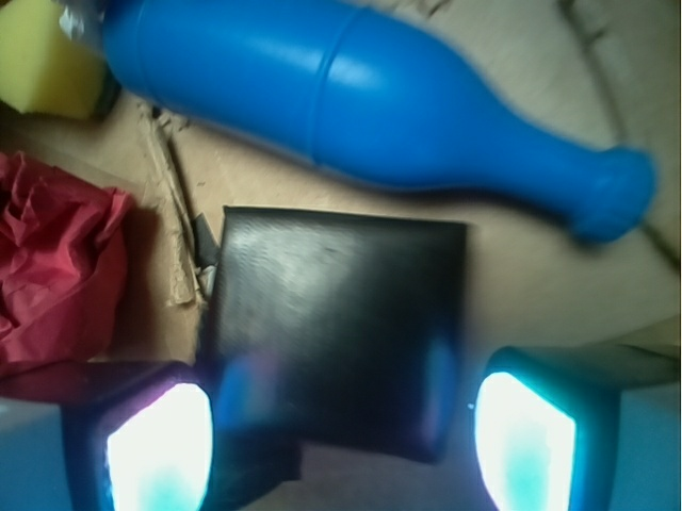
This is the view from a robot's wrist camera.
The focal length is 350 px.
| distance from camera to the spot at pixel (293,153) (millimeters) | 69 |
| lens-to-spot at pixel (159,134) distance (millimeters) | 97 |
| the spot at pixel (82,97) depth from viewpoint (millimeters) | 97 |
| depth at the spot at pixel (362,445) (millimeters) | 62 |
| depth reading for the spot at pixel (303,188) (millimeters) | 88 |
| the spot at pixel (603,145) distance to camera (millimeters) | 67 |
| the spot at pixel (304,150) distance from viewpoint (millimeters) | 66 |
